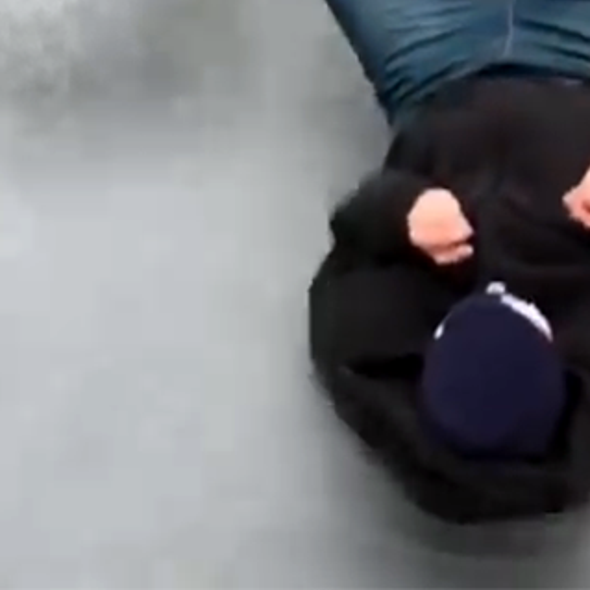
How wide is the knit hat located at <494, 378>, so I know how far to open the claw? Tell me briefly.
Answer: About 0.22 m across.
